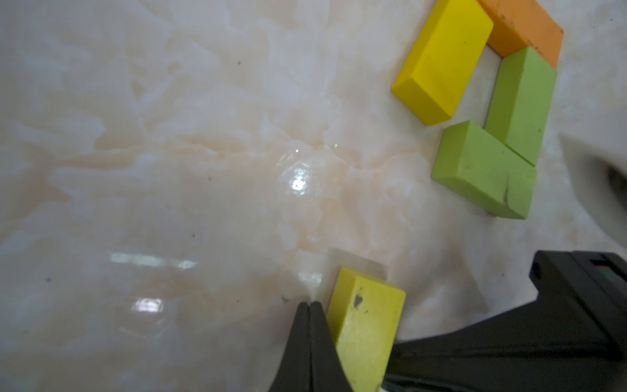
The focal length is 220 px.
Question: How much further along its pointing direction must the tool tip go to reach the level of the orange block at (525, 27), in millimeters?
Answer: Still 90 millimeters.

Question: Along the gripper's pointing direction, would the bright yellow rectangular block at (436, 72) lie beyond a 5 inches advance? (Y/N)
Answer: N

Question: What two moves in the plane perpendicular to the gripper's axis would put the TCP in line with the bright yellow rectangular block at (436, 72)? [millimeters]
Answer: Move 59 millimeters to the right and 88 millimeters up.

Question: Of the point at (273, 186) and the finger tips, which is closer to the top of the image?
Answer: The point at (273, 186) is closer to the top edge than the finger tips.

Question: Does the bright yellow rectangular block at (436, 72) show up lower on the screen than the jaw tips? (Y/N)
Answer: N.

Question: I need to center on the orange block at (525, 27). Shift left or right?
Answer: Going by the photo, right.

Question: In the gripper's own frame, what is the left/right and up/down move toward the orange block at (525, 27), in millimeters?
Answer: The alignment correction needed for the orange block at (525, 27) in the end effector's frame is 124 millimeters to the right and 110 millimeters up.

